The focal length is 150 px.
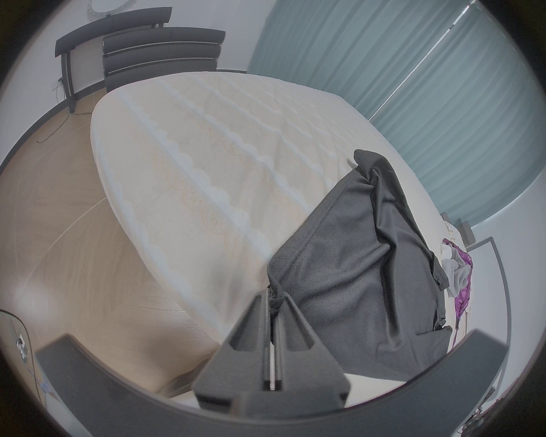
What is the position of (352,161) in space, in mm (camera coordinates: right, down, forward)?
(181, -130, 296)

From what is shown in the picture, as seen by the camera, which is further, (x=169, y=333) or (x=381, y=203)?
(x=169, y=333)

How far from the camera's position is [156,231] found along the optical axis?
104 mm

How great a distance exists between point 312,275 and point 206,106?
27.6 cm

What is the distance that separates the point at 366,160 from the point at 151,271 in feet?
1.214

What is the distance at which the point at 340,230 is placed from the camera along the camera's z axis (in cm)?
17.0

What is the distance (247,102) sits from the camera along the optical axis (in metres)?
0.237

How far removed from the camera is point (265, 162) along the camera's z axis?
17.6 cm

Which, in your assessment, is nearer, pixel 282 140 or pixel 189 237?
pixel 189 237

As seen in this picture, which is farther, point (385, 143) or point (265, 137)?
point (385, 143)

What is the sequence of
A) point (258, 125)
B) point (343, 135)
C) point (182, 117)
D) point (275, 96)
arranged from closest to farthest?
point (182, 117), point (258, 125), point (275, 96), point (343, 135)

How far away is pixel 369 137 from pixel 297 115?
18.61 inches

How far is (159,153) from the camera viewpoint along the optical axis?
0.126 metres

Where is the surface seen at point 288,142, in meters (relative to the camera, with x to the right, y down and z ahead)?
(0.026, -0.121, 0.219)

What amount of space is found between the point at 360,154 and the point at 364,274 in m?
0.231

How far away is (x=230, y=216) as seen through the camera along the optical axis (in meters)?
0.130

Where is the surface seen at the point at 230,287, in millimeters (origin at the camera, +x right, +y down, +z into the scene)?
(-33, 55, 108)

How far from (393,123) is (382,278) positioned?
1.590 metres

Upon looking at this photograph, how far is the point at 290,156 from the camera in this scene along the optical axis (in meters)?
0.203

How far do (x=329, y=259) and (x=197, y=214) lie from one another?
0.135 metres

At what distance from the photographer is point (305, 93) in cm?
47.5

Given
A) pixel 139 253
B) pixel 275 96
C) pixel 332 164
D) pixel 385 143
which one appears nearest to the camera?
pixel 139 253

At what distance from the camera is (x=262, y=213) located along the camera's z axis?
144 mm
